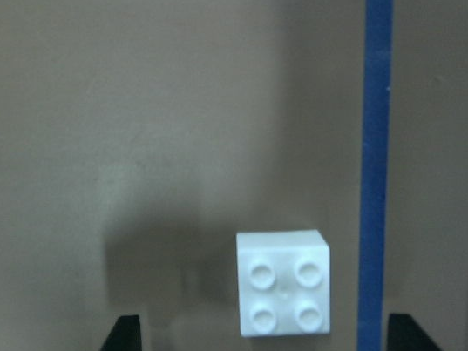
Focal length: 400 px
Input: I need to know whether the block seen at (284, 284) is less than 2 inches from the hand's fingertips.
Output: Yes
